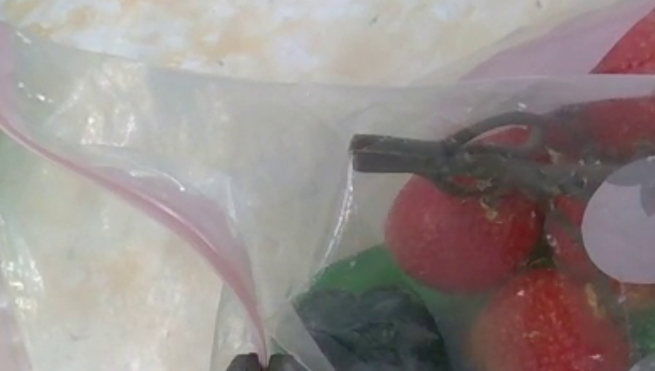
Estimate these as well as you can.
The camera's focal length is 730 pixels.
How much is the distance from pixel <7, 353> to pixel <94, 286>? Answer in centimetres. Round it.
=> 5 cm
Need depth of pixel <538, 224> from the camera. Answer in centimetres. Round it.
=> 18 cm
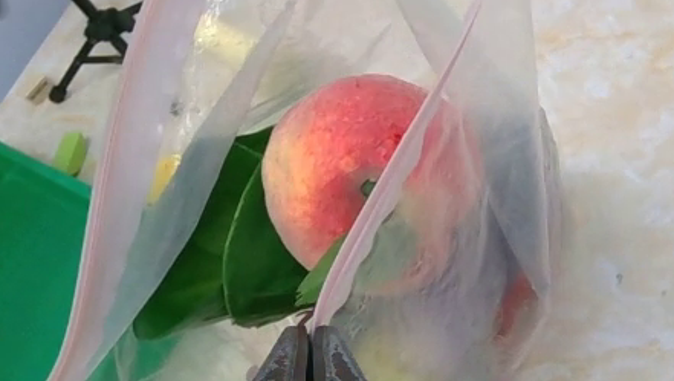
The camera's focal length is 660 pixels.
How much is the distance from pixel <178, 147> to pixel <119, 221>? Answer in centimetres. Round it.
=> 3 cm
Need depth of pixel <23, 233> from the camera. Answer in centimetres. Round it.
=> 64 cm
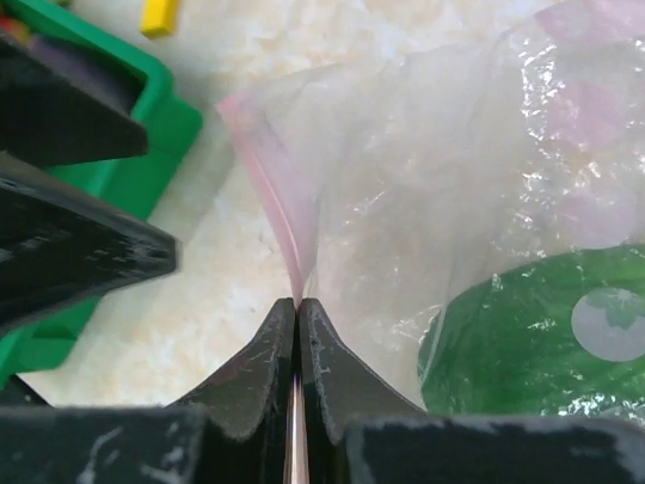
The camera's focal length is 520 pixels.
How much is the distance from the green tray at <170, 127> to pixel <495, 208>? Answer in centimetres. Round it.
=> 21 cm
Need depth of pixel <358, 83> from the camera. Answer in centimetres. Round it.
=> 32 cm
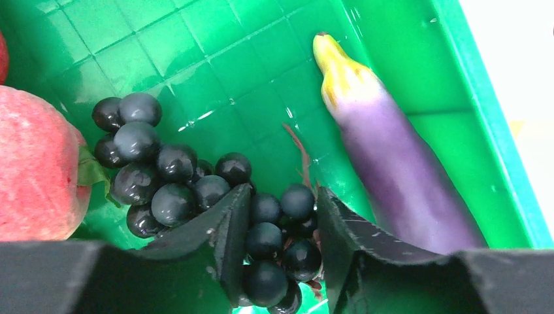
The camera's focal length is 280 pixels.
How much is the distance from the dark berries at <171, 187> to pixel <192, 279>? Answer in centimetres. Round it.
=> 7 cm
Need depth of the peach at <32, 163> from the camera. Answer in centimetres. Round it.
=> 10 cm
